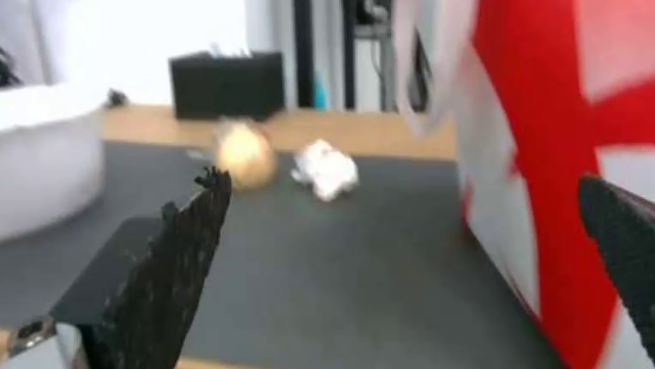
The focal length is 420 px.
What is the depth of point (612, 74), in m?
0.20
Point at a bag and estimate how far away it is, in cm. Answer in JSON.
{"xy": [606, 29], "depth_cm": 20.0}
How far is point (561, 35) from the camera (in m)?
0.22
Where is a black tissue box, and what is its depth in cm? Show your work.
Position in the image: (214, 87)
Edges: (172, 86), (283, 86)
Size in the image = 283 - 172 = 111 px
True size ≈ 22.2 cm
Depth = focal length * true size / size in the image = 420 * 22.2 / 111 = 84.0 cm
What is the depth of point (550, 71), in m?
0.23
